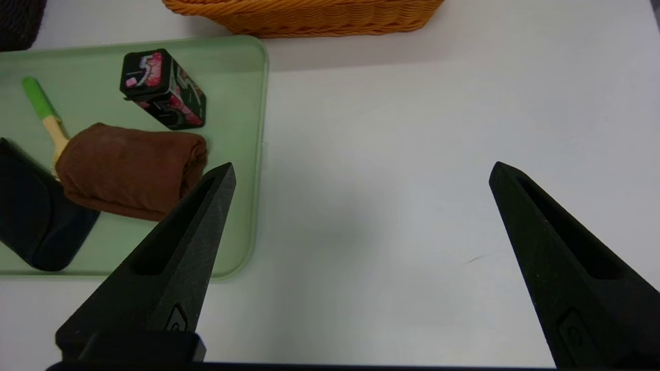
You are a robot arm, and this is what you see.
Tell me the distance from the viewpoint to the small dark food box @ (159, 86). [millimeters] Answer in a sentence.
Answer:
From the lens, the small dark food box @ (159, 86) is about 281 mm away.
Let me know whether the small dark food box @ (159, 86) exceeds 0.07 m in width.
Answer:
No
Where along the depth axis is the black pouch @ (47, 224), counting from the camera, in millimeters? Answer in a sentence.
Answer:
The camera is separated from the black pouch @ (47, 224) by 308 mm.
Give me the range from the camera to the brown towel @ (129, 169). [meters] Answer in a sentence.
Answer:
The camera is separated from the brown towel @ (129, 169) by 0.284 m.
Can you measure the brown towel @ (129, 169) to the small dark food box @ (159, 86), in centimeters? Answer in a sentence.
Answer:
The brown towel @ (129, 169) and the small dark food box @ (159, 86) sit about 7.5 cm from each other.
